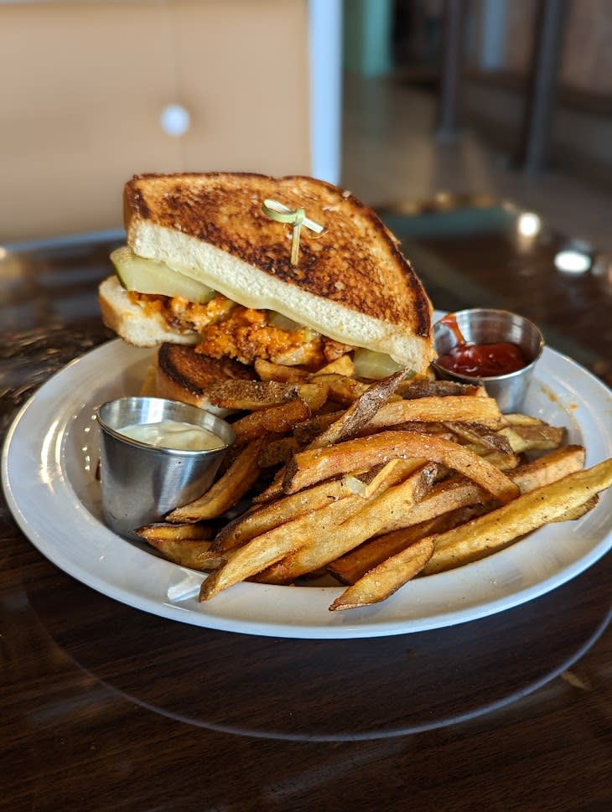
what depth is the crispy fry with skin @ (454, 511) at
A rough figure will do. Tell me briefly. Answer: In camera coordinates, the crispy fry with skin @ (454, 511) has a depth of 0.43 meters.
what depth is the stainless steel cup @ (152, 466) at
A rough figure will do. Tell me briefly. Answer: In camera coordinates, the stainless steel cup @ (152, 466) has a depth of 0.42 meters.
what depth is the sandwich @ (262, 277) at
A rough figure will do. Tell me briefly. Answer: In camera coordinates, the sandwich @ (262, 277) has a depth of 0.51 meters.
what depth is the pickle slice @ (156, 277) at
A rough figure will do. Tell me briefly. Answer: In camera coordinates, the pickle slice @ (156, 277) has a depth of 0.52 meters.
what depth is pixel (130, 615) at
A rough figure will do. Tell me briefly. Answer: In camera coordinates, pixel (130, 615) has a depth of 0.39 meters.
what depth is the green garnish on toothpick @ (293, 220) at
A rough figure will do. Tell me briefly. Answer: In camera coordinates, the green garnish on toothpick @ (293, 220) has a depth of 0.47 meters.
